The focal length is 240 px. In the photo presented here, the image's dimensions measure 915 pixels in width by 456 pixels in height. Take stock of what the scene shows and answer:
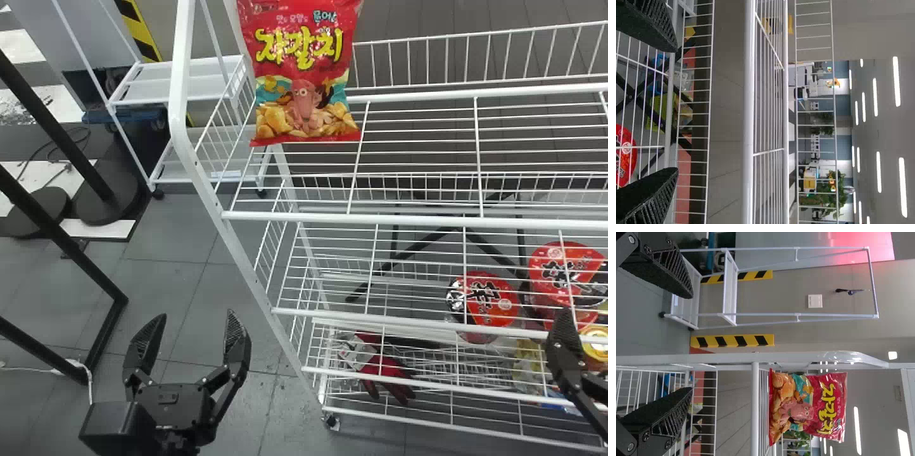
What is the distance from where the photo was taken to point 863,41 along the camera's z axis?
1746 millimetres

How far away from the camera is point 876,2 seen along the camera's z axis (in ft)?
4.761

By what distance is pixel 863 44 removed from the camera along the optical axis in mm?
1789

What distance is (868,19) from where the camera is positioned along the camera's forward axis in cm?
146.3

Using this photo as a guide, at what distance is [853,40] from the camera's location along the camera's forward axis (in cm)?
173.7

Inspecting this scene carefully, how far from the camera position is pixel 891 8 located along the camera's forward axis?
4.674 feet

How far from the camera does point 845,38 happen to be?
5.596 feet

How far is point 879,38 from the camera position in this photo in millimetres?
1694

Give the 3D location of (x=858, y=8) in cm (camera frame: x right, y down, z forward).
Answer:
(58.1, -65.5, 147.5)

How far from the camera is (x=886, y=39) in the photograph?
1.722 metres
